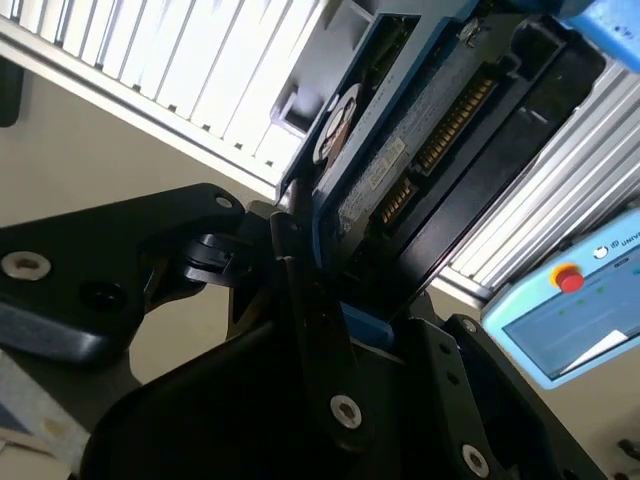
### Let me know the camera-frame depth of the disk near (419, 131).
That's 10.0 cm.

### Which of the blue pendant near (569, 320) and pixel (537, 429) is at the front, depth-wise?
Pretty sure it's pixel (537, 429).

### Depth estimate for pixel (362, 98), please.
It's about 14.7 cm away.

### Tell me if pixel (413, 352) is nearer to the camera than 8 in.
yes

